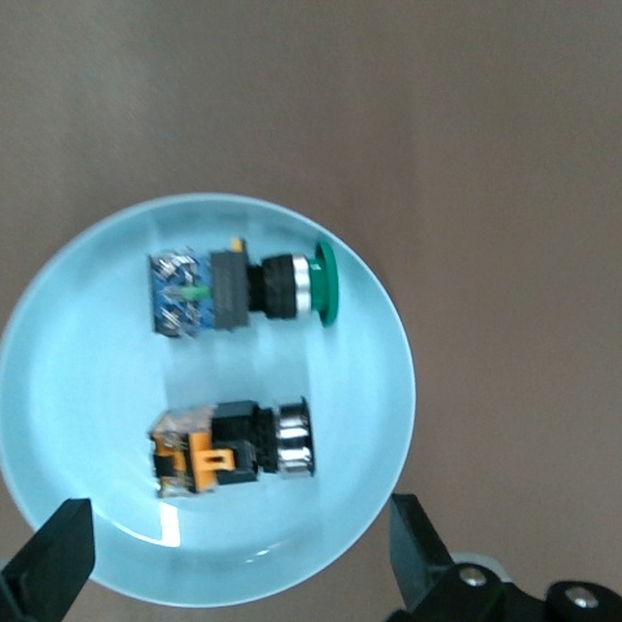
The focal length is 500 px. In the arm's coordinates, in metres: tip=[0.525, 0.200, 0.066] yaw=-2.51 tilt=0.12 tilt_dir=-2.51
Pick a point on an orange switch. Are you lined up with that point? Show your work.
Orange switch: at (226, 449)
Going straight down, the gripper lands at: (239, 461)
Gap right in the picture: about -0.005 m
Gap up in the picture: about 0.005 m
Picture right, in the arm's axes = (cos(yaw), sin(yaw)) = (cos(-2.51), sin(-2.51)) = (-0.807, -0.590)
Picture up, in the arm's axes = (-sin(yaw), cos(yaw)) = (0.590, -0.807)
Move = gap right * picture right + gap up * picture up = -0.005 * (-0.807, -0.590) + 0.005 * (0.590, -0.807) = (0.007, -0.001) m
Goal = tip + move = (0.525, 0.200) + (0.007, -0.001) = (0.532, 0.199) m
Length of the move = sqrt(0.007^2 + (-0.001)^2) = 0.007 m
Lined up (within 0.02 m)? 0.007 < 0.02, so yes
